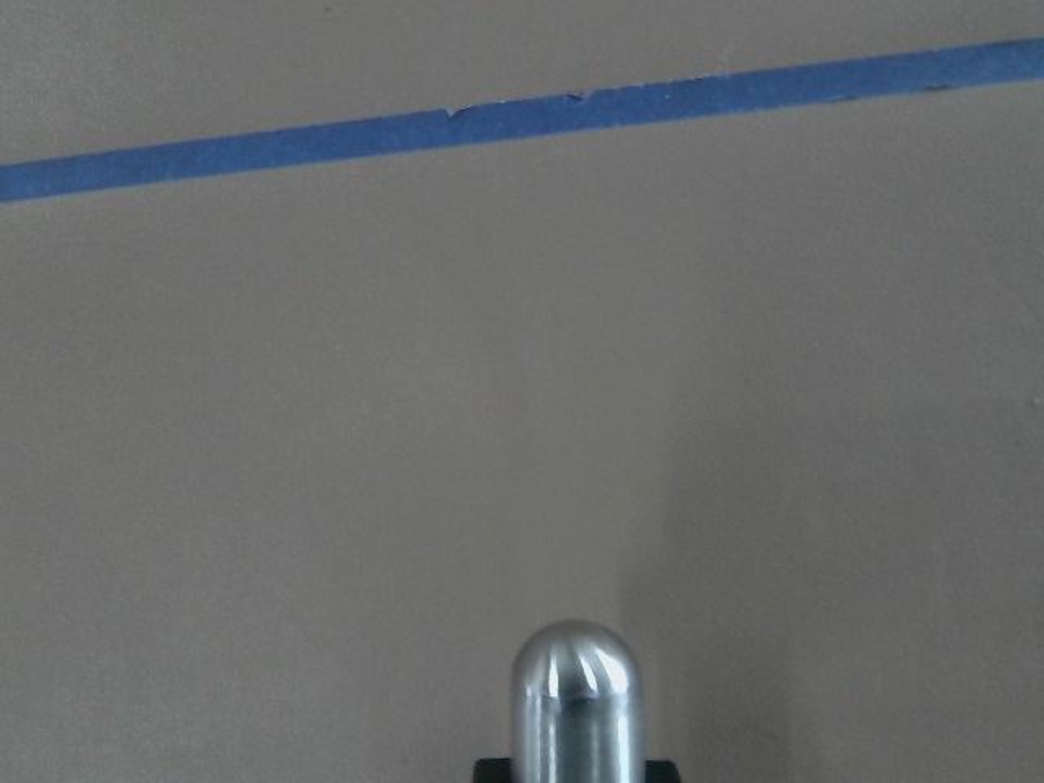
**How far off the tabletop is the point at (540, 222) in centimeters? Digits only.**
0

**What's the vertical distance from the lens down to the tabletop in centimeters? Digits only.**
19

